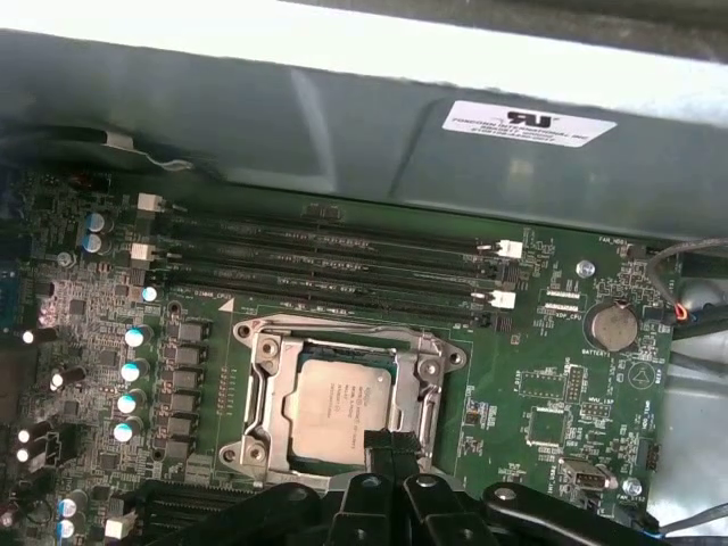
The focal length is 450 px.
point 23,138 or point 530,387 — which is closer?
point 23,138

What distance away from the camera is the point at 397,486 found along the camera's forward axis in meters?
0.12

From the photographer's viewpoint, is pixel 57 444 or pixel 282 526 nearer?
pixel 282 526

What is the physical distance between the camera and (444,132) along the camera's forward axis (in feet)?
0.33

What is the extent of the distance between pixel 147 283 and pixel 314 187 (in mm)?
81

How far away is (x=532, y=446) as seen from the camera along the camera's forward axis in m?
0.20

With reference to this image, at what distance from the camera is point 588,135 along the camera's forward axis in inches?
3.54

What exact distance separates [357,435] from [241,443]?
0.05 meters

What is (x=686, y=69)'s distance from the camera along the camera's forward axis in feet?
0.17

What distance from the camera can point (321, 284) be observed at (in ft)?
0.66

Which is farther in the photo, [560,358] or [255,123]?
[560,358]

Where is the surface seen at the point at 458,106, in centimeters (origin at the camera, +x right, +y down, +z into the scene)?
(1.8, -3.3, 8.5)

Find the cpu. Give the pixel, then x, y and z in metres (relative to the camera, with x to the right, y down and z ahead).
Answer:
(342, 413), at (-0.009, 0.058, 0.195)

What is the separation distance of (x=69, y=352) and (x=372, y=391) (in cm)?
13.7

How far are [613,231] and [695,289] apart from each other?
0.223ft

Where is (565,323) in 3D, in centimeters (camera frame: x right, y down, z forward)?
(9.2, 2.0, 20.3)

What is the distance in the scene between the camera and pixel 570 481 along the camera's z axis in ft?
0.67

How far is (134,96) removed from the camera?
0.11 meters
